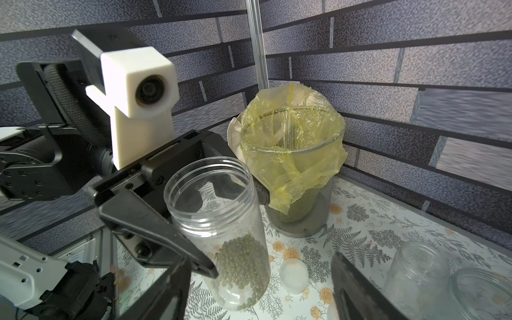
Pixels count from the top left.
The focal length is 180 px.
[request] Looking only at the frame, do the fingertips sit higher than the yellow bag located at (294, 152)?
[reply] Nope
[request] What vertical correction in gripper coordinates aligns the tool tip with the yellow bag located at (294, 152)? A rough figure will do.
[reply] Down 0.04 metres
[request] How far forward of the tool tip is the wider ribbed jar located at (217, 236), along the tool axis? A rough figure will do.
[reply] Approx. 0.02 metres
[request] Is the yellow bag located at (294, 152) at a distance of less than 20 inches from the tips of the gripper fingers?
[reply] Yep
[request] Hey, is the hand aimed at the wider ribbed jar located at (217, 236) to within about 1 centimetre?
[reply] Nope
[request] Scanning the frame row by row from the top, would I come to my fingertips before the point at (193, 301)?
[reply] Yep
